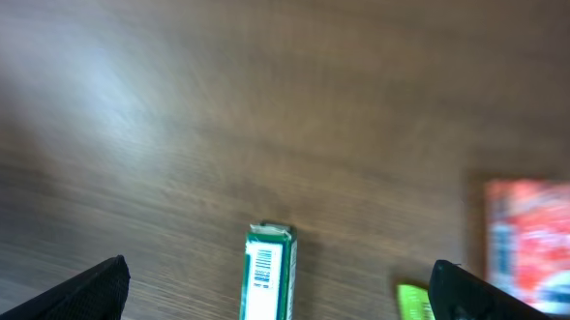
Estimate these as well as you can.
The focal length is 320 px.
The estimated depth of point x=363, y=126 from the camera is 21.3cm.
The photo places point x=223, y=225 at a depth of 21.1cm.
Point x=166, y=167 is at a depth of 21.6cm.
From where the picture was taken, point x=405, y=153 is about 21.1cm away.
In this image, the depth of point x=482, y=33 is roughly 21.5cm.
